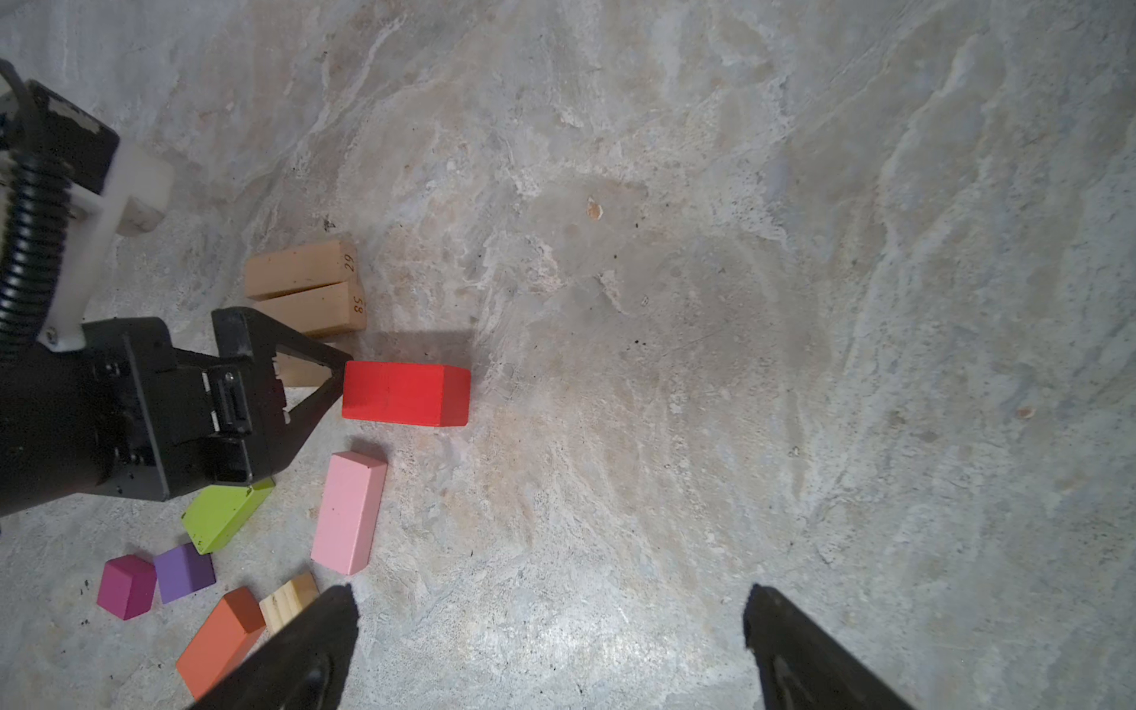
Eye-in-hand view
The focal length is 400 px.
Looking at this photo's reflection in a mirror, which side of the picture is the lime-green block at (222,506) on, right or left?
right
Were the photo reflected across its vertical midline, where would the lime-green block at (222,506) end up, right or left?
right
